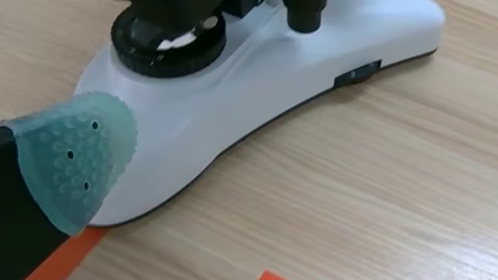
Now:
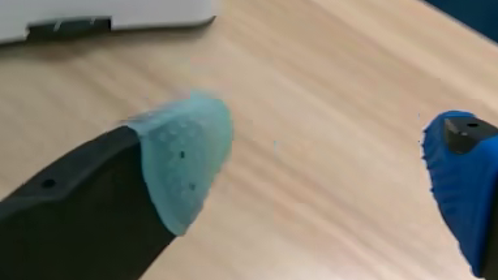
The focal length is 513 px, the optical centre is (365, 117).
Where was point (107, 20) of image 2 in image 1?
[379, 62]
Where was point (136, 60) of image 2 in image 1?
[397, 88]
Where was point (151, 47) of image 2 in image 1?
[402, 76]
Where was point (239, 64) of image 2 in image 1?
[466, 76]
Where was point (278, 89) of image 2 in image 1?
out of view
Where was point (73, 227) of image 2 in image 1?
on the gripper
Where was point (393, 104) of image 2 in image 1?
out of view
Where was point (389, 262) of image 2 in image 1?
out of view
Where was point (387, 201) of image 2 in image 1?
out of view
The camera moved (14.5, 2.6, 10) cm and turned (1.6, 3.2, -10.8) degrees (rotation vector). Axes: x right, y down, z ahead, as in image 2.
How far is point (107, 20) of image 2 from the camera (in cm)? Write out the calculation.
Match in image 1: (379, 62)
Lens distortion: small
With the camera's turn undone = (379, 62) rotated by (-1.6, -3.2, 10.8) degrees = (359, 77)
Parallax in x = 359 - 107 = 252 px
Pixels from centre = 359 - 365 = -6 px
Depth = (focal length * move right - pixels from centre * move ahead) / parallax = (513 * 14.5 - (-6) * 10) / 252 = (7438.5 - (-60)) / 252 = 7498.5 / 252 = 29.8 cm
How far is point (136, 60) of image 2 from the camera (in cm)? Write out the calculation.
Match in image 1: (397, 88)
Lens distortion: small
With the camera's turn undone = (397, 88) rotated by (-1.6, -3.2, 10.8) degrees = (372, 106)
Parallax in x = 372 - 136 = 236 px
Pixels from centre = 372 - 365 = 7 px
Depth = (focal length * move right - pixels from centre * move ahead) / parallax = (513 * 14.5 - 7 * 10) / 236 = (7438.5 - 70) / 236 = 7368.5 / 236 = 31.2 cm
